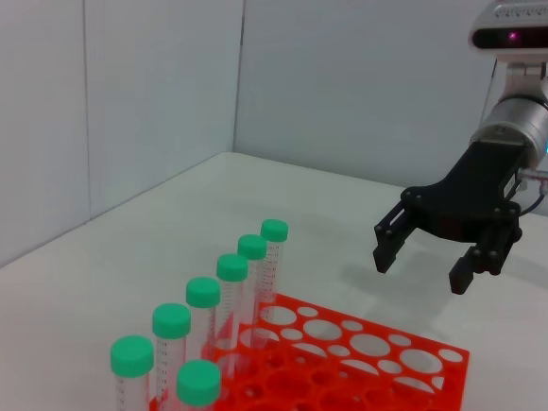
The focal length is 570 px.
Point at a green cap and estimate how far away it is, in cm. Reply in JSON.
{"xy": [197, 383], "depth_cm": 26.7}
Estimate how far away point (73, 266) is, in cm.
58.8
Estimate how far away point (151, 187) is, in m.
0.812
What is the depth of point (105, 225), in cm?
68.5
